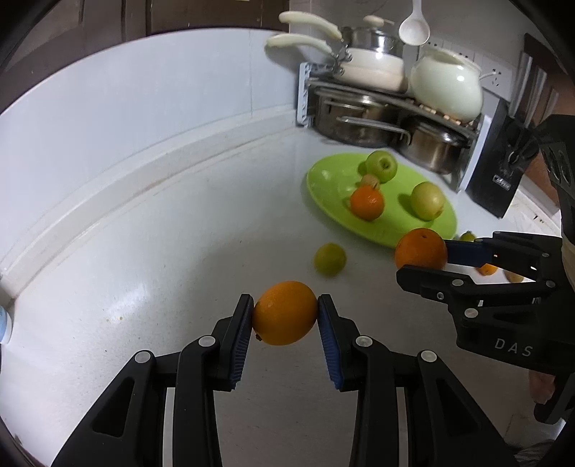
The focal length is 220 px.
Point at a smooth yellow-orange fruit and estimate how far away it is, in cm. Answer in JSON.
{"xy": [285, 313], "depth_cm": 10.0}
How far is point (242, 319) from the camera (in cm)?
9.0
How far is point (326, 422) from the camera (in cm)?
11.1
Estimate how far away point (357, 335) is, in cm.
7.9
